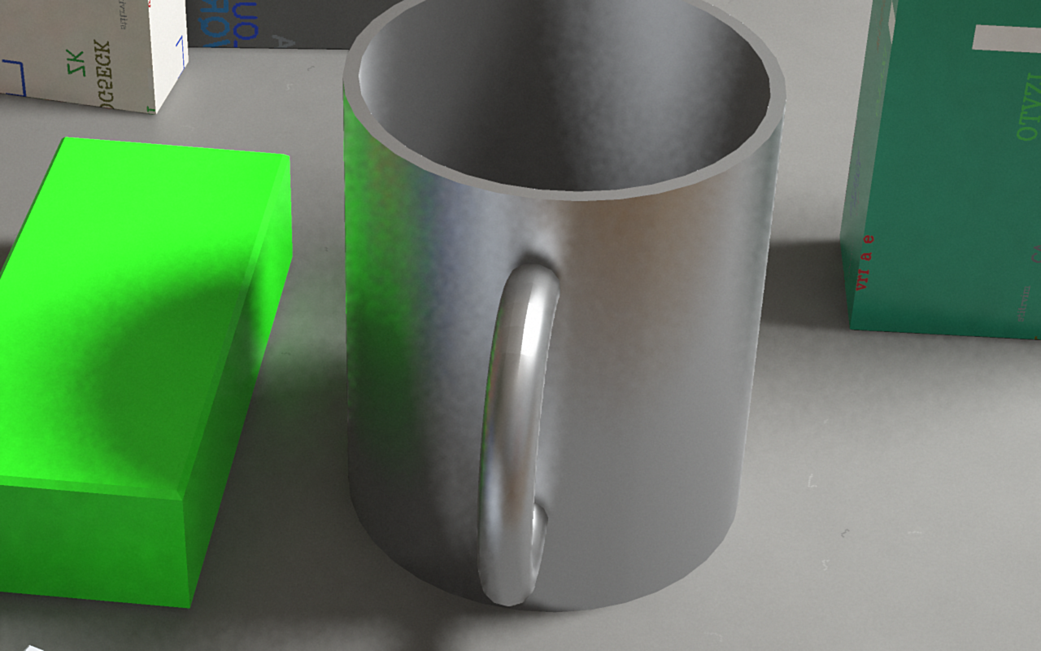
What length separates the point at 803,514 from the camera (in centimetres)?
50.2

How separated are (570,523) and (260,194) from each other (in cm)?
12.2

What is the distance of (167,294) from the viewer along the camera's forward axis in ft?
1.655

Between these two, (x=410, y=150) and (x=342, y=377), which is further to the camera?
(x=342, y=377)

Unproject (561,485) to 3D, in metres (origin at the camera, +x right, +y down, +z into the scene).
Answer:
(0.008, 0.031, 0.455)

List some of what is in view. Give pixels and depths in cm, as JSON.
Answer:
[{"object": "mug", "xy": [563, 272], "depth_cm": 42.5}]

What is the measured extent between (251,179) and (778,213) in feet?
0.448

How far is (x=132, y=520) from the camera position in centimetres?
45.8

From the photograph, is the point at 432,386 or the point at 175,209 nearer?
the point at 432,386

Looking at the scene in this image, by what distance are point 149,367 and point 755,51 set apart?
13.9 cm

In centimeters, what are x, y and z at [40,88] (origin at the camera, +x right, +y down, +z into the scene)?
(-12.6, -6.2, 62.1)

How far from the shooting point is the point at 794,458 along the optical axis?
517mm

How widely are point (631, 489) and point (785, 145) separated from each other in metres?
0.183

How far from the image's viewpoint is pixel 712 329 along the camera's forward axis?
17.63 inches

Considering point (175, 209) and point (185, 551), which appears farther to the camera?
point (175, 209)

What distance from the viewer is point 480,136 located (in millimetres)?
500

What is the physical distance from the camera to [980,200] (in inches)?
20.88

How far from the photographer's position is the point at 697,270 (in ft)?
1.427
